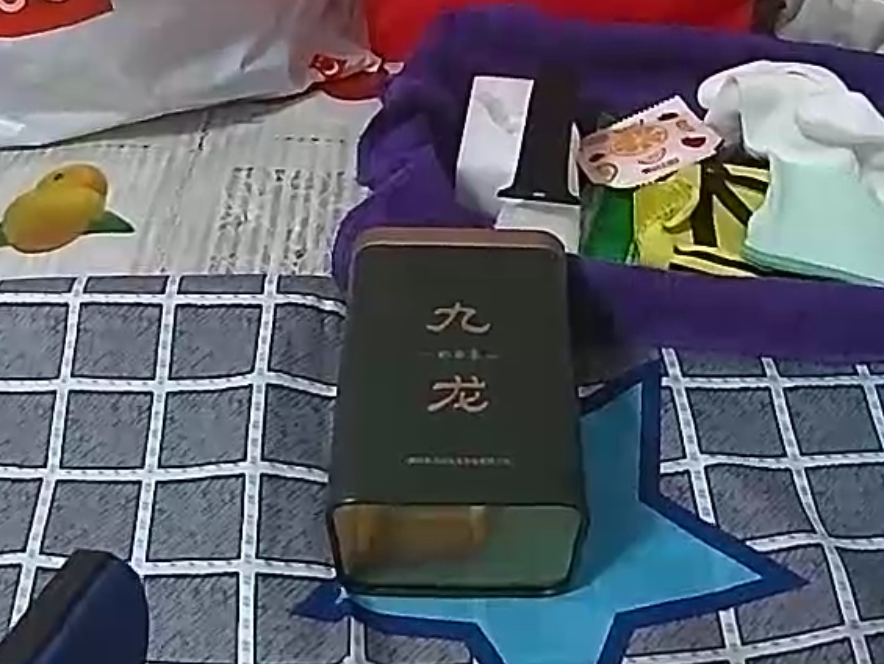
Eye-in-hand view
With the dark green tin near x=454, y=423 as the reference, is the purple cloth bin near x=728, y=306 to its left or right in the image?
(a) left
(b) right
b
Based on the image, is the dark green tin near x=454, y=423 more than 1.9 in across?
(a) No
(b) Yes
b
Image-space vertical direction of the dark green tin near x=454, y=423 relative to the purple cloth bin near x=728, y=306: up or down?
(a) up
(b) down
b
